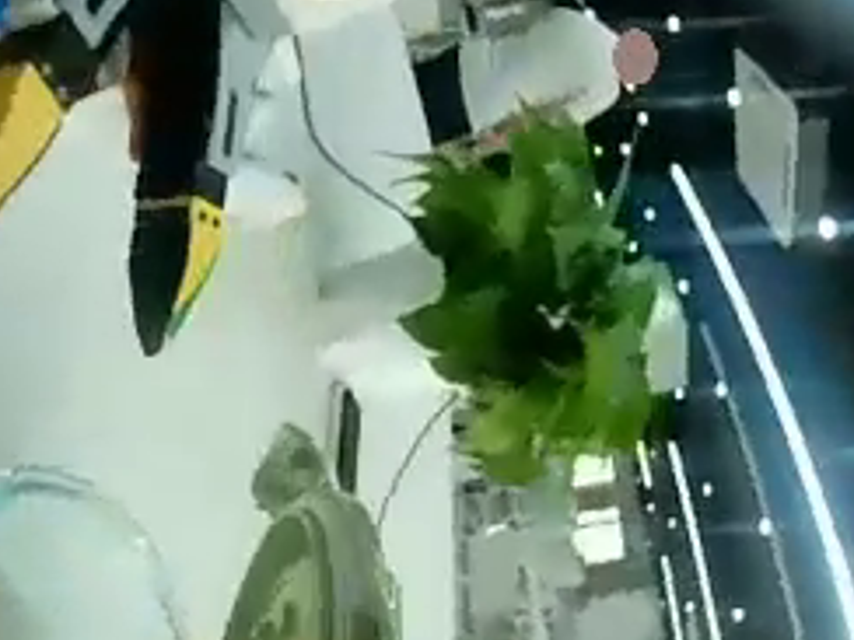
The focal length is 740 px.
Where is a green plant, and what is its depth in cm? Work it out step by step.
Location: (533, 326)
Endpoints: (457, 156), (612, 449)
Size in the image = √((612 - 457)² + (449 - 156)²) = 331 px
True size ≈ 29.4 cm
Distance = focal length · true size / size in the image = 740 · 29.4 / 331 = 65.7 cm
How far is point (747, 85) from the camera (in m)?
4.284
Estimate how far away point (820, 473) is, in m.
4.142
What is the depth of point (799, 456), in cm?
429.6
